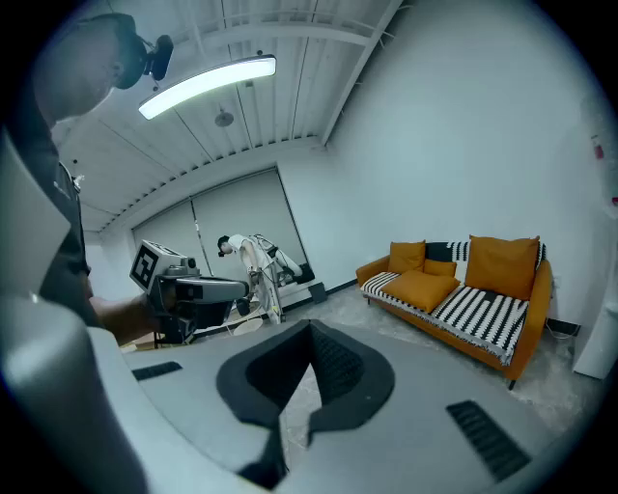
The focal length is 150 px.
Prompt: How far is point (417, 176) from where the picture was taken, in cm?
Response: 116.8cm

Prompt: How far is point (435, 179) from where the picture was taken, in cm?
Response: 100.7cm

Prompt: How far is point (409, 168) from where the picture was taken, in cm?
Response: 121.8cm

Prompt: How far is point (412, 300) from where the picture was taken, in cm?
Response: 87.6cm

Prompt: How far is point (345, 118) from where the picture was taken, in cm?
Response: 179.9cm

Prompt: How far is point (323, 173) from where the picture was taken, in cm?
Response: 252.5cm

